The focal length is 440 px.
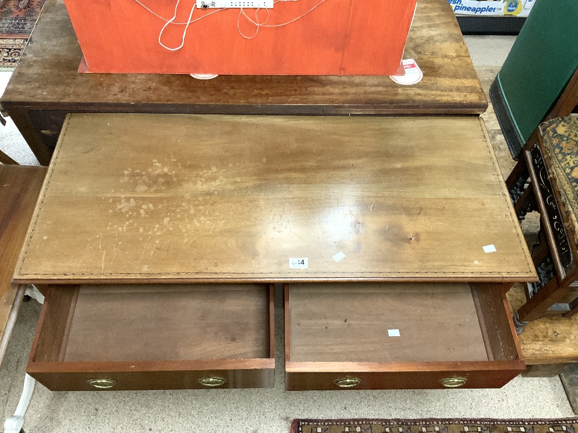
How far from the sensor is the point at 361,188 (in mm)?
1175

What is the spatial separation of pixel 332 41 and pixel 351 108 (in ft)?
0.66

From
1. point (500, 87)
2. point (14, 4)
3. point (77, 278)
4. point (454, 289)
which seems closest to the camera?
point (77, 278)

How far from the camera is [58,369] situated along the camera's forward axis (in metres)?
0.98

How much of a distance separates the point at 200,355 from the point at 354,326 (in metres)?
0.41

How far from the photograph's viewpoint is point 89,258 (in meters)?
1.04

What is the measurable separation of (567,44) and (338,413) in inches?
57.3

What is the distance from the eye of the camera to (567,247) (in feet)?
3.83

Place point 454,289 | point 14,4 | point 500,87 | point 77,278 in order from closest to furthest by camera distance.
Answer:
point 77,278 → point 454,289 → point 500,87 → point 14,4

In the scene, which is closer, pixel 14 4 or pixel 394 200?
pixel 394 200

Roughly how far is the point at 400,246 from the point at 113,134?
2.80ft

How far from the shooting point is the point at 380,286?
1202 millimetres

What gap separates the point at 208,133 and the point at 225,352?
0.61 metres

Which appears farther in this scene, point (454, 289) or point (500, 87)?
point (500, 87)

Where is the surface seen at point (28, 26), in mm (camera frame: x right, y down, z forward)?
(-1376, -1005, 2305)

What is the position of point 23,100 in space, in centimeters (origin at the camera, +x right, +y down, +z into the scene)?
(-76, -33, 124)

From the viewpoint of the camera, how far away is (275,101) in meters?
1.29

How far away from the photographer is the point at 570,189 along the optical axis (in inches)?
47.2

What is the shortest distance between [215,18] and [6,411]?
130 centimetres

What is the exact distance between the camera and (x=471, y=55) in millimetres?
2345

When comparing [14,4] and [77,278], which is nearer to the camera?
[77,278]

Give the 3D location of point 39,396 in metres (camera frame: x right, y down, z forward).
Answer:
(-0.76, 0.55, 1.33)

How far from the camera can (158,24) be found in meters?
1.21
